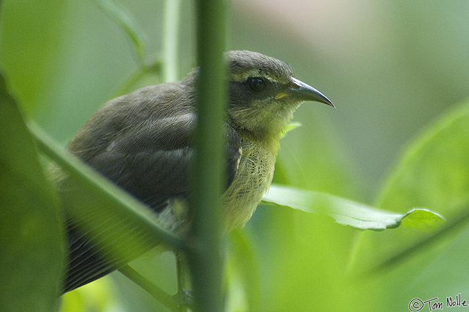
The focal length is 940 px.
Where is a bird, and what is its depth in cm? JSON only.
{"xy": [166, 149], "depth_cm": 27.6}
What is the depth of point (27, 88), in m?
0.24
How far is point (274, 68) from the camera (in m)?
0.30
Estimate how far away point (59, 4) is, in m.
0.25
